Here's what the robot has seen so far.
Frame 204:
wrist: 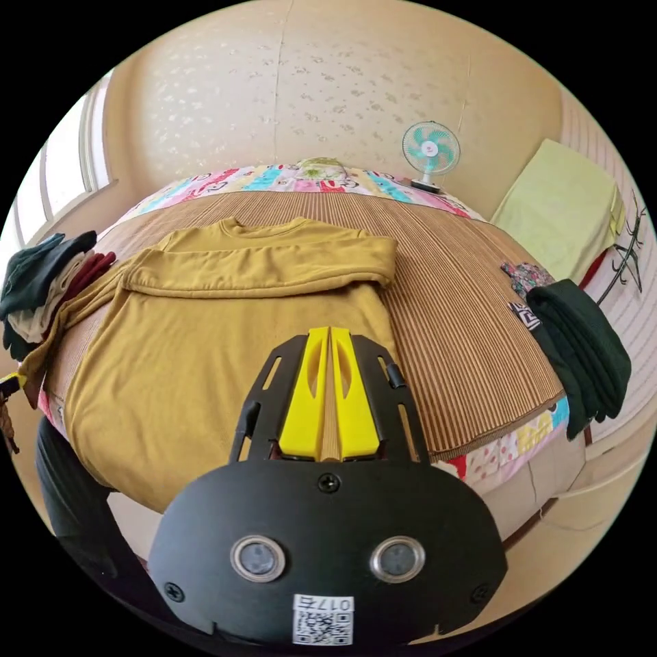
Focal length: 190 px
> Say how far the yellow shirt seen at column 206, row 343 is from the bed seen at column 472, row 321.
About 44.4 centimeters, straight-line.
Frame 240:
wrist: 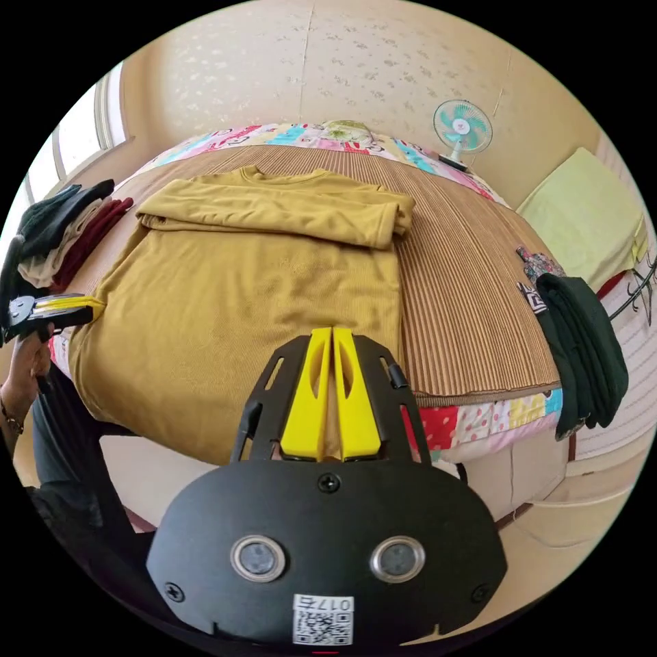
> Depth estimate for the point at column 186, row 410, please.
Maybe 15.8 centimeters.
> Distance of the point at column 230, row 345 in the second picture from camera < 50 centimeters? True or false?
True.
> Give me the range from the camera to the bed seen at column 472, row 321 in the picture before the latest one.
30.7 centimeters or so.
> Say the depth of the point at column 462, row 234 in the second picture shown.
I'd estimate 38.3 centimeters.
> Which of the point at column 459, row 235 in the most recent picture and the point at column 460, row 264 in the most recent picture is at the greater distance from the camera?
the point at column 459, row 235 in the most recent picture
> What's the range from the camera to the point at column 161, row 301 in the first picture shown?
Approximately 25.7 centimeters.
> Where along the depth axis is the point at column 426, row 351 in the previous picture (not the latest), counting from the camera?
Close to 25.3 centimeters.
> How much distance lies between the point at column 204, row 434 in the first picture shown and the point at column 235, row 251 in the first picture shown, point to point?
31.7 centimeters or so.
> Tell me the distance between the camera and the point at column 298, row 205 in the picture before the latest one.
Approximately 56.5 centimeters.
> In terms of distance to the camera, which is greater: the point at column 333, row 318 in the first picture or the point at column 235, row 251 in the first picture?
The point at column 235, row 251 in the first picture lies farther out.
